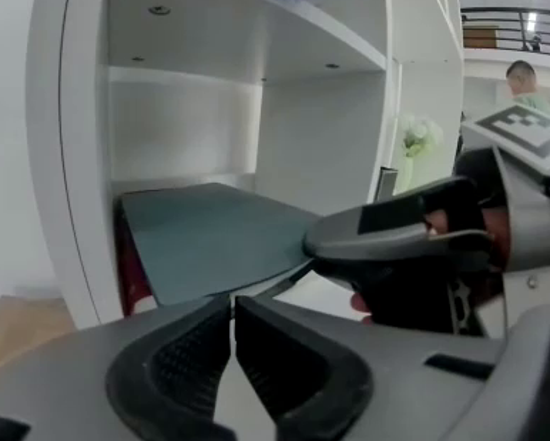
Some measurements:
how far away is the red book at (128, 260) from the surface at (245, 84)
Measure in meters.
0.340 meters
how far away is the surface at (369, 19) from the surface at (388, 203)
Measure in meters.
0.229 meters
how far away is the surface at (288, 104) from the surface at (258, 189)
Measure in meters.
0.164 meters
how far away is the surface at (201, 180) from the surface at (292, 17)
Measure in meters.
0.290 meters
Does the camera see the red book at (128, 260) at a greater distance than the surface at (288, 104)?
No
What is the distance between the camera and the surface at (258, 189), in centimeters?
40.6 centimeters
